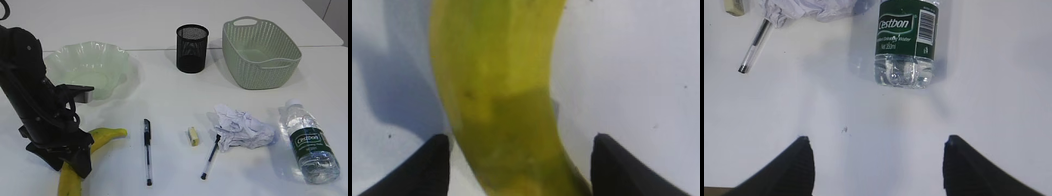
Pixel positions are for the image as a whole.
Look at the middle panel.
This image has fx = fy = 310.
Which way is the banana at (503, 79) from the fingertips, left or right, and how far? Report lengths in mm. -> left by 5 millimeters
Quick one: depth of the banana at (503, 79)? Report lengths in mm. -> approx. 80 millimeters
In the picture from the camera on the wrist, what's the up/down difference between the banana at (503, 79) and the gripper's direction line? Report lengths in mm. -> up by 43 millimeters
